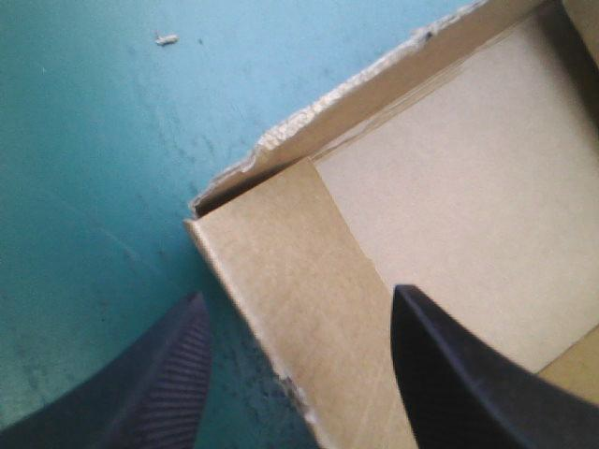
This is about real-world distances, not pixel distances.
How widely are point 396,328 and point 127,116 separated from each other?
18.3cm

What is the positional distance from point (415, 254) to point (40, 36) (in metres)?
0.227

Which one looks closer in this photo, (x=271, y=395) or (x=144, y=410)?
(x=144, y=410)

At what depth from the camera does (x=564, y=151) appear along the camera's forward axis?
276 mm

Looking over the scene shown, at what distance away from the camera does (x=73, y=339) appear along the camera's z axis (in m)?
0.233

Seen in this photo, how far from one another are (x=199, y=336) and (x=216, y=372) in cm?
15.0

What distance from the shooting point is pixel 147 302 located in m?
0.238

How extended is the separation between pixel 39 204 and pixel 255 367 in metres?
0.137

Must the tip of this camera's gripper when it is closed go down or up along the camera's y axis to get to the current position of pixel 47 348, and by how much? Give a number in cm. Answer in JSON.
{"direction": "down", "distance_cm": 4.2}

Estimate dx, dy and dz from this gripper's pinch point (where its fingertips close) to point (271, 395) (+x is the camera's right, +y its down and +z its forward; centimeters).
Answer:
(-1.4, 7.2, 12.8)

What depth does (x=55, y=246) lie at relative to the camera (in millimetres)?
232

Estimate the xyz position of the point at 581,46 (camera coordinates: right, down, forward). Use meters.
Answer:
(0.170, -0.093, 0.279)

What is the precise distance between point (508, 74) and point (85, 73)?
23.2cm

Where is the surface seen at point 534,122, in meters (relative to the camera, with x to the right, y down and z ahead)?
(0.140, -0.046, 0.273)

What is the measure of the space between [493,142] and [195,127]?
169mm

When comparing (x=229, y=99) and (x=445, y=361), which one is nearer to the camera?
(x=445, y=361)

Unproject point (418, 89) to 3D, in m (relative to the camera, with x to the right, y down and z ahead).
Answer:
(0.070, -0.064, 0.263)

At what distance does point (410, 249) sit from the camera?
264 millimetres

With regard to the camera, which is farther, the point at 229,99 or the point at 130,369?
the point at 229,99

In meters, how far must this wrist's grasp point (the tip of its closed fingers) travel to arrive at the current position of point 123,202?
0.151

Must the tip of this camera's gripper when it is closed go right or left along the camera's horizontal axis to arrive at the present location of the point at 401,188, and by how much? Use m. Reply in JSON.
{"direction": "right", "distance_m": 0.058}

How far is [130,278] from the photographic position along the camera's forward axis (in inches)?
9.32

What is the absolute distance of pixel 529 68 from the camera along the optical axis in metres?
0.273

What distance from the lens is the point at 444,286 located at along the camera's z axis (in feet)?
0.872

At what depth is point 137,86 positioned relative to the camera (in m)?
0.239
